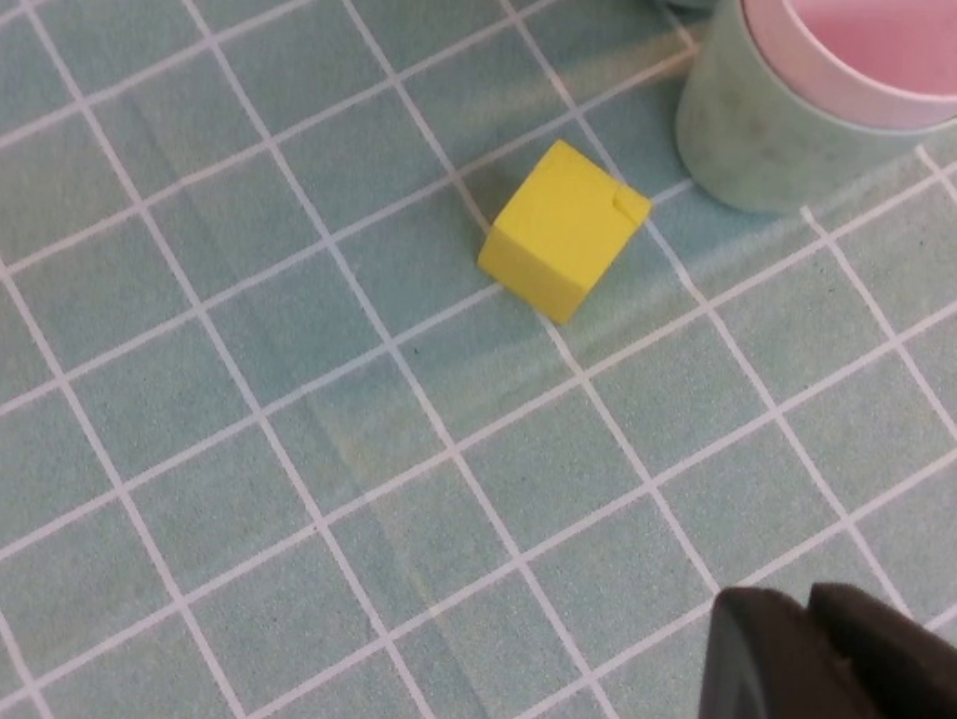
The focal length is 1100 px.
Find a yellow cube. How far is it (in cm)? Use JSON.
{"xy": [564, 228], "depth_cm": 32.6}
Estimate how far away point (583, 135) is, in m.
0.372
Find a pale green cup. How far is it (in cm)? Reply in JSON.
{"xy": [785, 133], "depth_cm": 30.3}
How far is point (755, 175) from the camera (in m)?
0.333
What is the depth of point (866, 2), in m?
0.332
